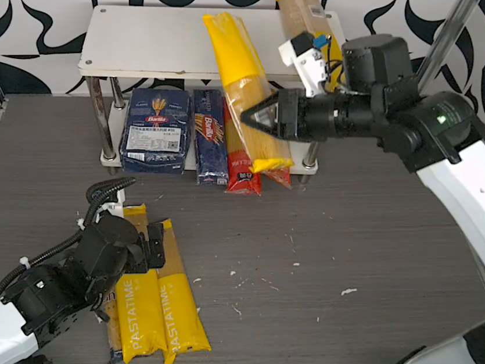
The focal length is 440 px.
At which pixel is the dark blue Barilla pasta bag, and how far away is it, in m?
(155, 121), 0.996 m
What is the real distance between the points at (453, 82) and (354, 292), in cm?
60.6
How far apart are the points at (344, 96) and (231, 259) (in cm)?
50.0
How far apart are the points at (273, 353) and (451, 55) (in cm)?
85.5
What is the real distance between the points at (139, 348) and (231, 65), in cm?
51.5
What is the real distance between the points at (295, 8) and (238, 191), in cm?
39.1
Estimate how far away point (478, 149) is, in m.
0.445
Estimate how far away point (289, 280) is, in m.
0.908
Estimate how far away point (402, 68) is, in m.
0.484
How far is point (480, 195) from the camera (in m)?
0.430
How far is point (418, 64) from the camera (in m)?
1.195
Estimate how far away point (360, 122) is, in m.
0.529
